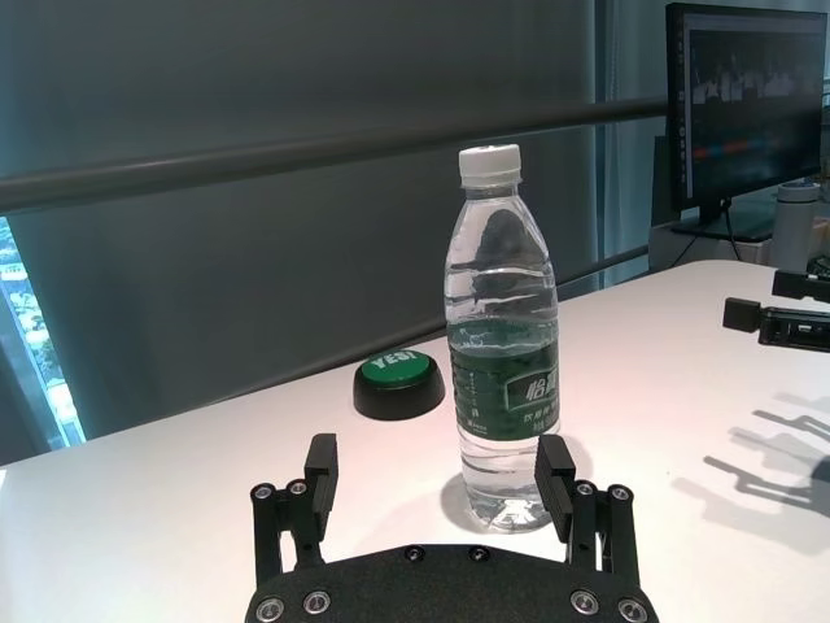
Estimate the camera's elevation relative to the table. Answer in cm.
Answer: 23.8 cm
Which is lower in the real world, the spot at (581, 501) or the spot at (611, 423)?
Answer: the spot at (611, 423)
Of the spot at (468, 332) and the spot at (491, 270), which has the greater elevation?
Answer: the spot at (491, 270)
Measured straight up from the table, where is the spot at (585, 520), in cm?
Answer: 13.6 cm
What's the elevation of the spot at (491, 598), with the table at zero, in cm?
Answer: 15.2 cm
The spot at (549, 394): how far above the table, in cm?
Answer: 8.7 cm
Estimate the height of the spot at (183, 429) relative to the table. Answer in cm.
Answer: 0.0 cm
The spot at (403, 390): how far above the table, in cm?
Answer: 2.6 cm
